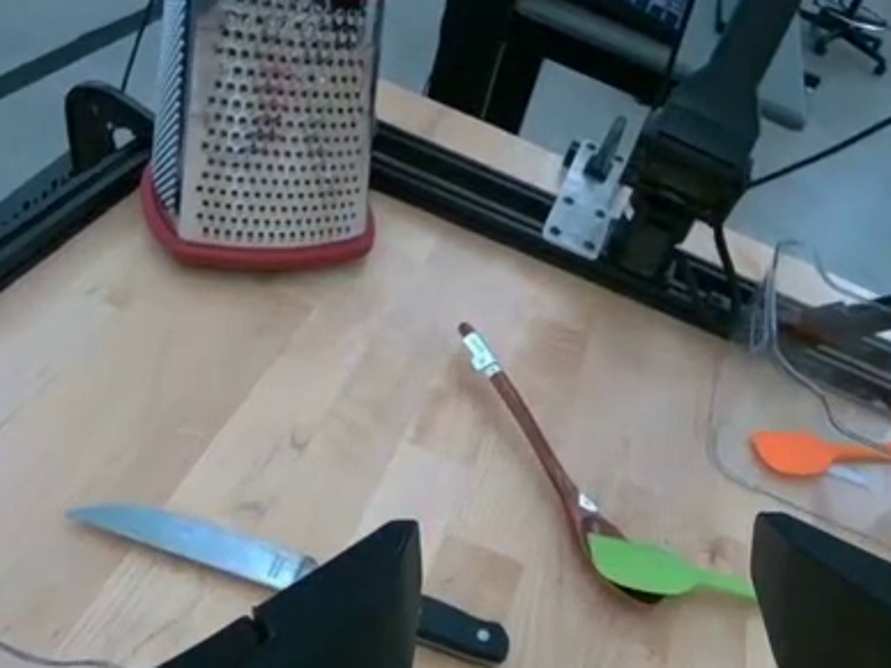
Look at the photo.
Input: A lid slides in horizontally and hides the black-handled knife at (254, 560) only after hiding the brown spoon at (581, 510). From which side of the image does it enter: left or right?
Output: right
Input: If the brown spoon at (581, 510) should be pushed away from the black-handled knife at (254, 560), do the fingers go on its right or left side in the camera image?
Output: left
